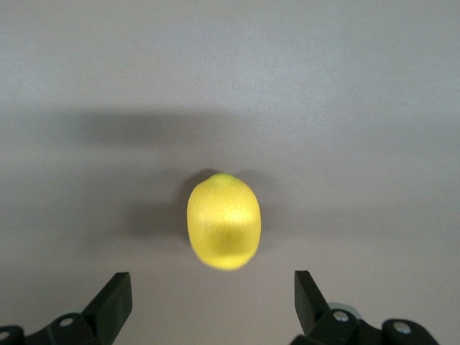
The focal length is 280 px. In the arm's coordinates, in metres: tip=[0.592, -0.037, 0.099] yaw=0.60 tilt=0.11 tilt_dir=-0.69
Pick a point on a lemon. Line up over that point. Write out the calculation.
Lemon: pixel (223, 221)
Where the gripper would land: (214, 245)
Gap right in the picture ≈ 0.007 m
Gap up in the picture ≈ 0.017 m
Picture right, in the arm's axes = (cos(yaw), sin(yaw)) = (cos(0.60), sin(0.60)) = (0.825, 0.565)
Picture up, in the arm's axes = (-sin(yaw), cos(yaw)) = (-0.565, 0.825)
Move = gap right * picture right + gap up * picture up = 0.007 * (0.825, 0.565) + 0.017 * (-0.565, 0.825) = (-0.004, 0.018) m
New position = tip + move = (0.592, -0.037) + (-0.004, 0.018) = (0.588, -0.019) m
Length of the move = sqrt((-0.004)^2 + 0.018^2) = 0.018 m
Lined up to begin with (within 0.02 m)? 0.018 < 0.02, so yes
